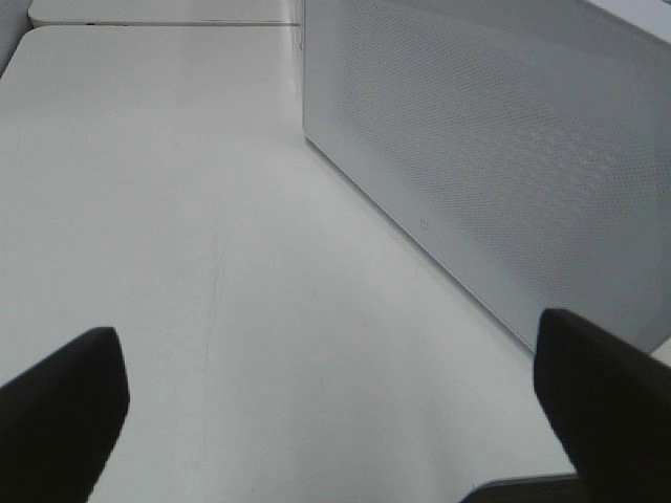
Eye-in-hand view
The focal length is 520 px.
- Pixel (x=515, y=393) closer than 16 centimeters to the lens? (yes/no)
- No
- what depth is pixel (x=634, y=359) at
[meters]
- Approximately 0.093 meters
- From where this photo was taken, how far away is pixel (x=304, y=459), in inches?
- Approximately 13.5 inches
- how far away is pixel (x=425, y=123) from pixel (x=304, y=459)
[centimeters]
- Approximately 24.5 centimeters
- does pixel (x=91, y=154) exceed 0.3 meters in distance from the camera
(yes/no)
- Yes
